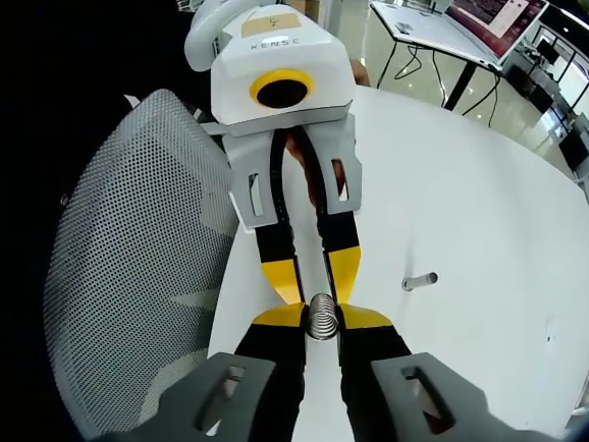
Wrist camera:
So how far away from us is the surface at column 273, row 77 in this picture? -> 7.0 cm
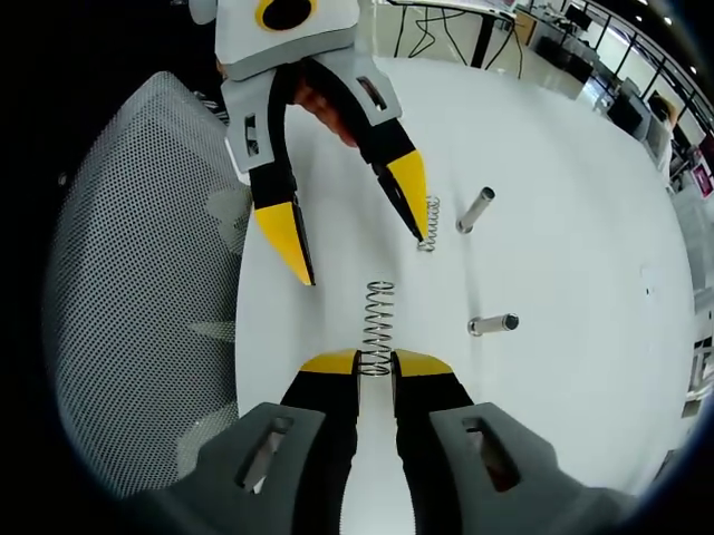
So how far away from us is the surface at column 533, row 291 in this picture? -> 19.4 cm
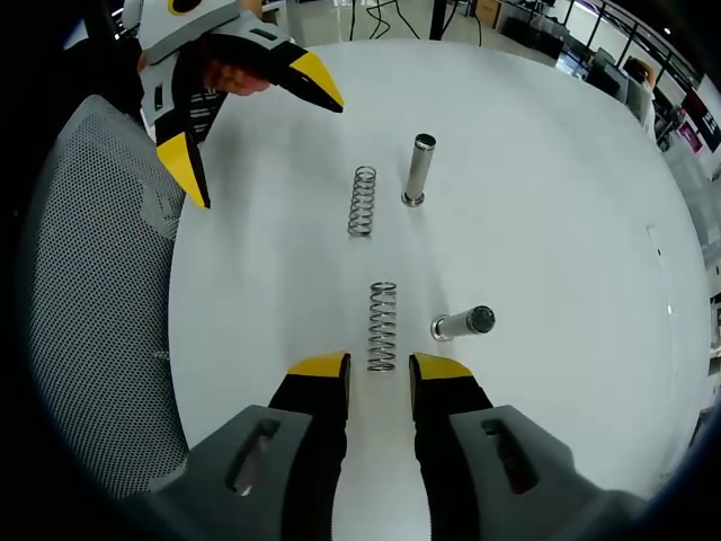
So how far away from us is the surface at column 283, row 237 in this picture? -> 16.4 cm
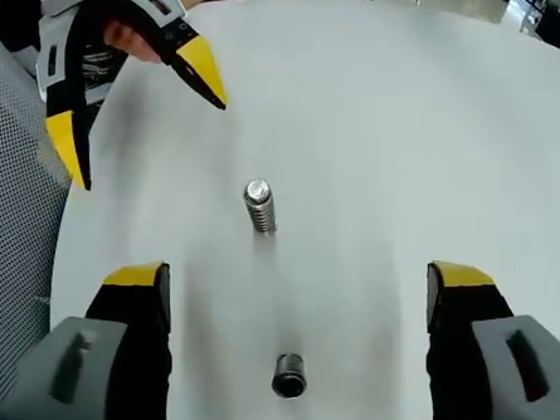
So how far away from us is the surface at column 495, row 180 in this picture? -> 21.2 cm
